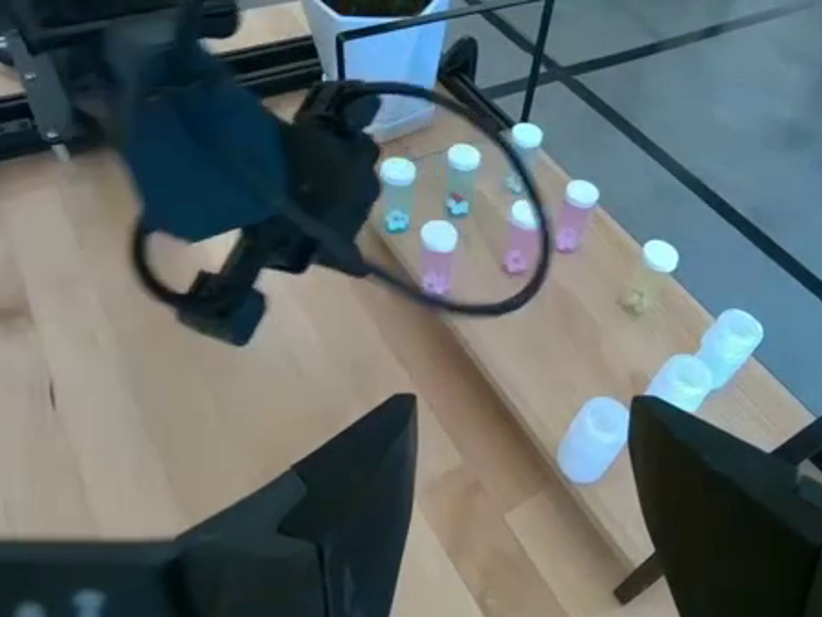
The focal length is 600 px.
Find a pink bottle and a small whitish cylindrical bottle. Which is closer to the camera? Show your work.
Pink bottle: at (580, 202), depth ≈ 47.5 cm
Small whitish cylindrical bottle: at (734, 333), depth ≈ 40.8 cm
Comparison: 40.8 < 47.5
Closer: small whitish cylindrical bottle
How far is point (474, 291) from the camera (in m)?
0.48
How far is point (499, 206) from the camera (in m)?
0.55
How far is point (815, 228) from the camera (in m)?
1.98
